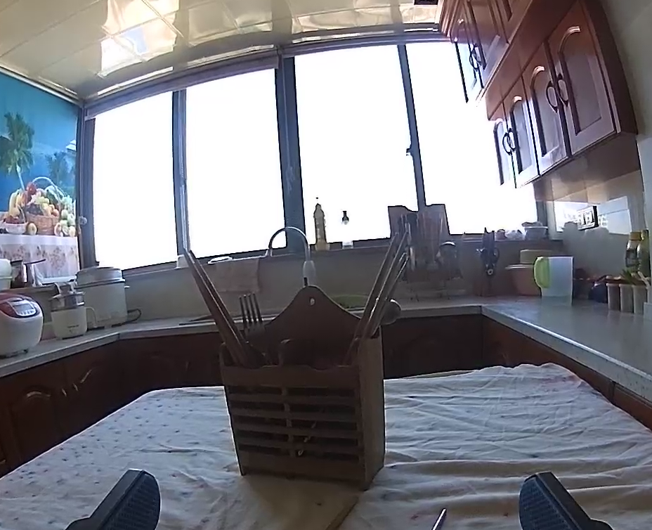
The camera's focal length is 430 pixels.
<question>Out of point (x=413, y=148) and point (x=193, y=383), which one is the farther away? Reply in plain English.</question>
<answer>Looking at point (x=413, y=148) and point (x=193, y=383), the one further back is point (x=413, y=148).</answer>
<question>Depth of point (x=12, y=208) from the viewer? Reply in plain English.</question>
<answer>From where the picture was taken, point (x=12, y=208) is about 179 cm away.</answer>
<question>Please report the distance between the lens and point (x=57, y=217). Reply in plain English.</question>
<answer>The image puts point (x=57, y=217) at a depth of 217 cm.</answer>
<question>Is point (x=588, y=254) less than 370 cm from the camera?</question>
<answer>Yes</answer>
<question>Please tell me the depth of point (x=561, y=454) as seen from the camera. Reply in plain English.</question>
<answer>Point (x=561, y=454) lies at roughly 36 cm from the camera.</answer>
<question>How far is point (x=515, y=486) from where the picture was taken? Reply in plain English.</question>
<answer>Relative to the camera, point (x=515, y=486) sits at a depth of 31 cm.</answer>
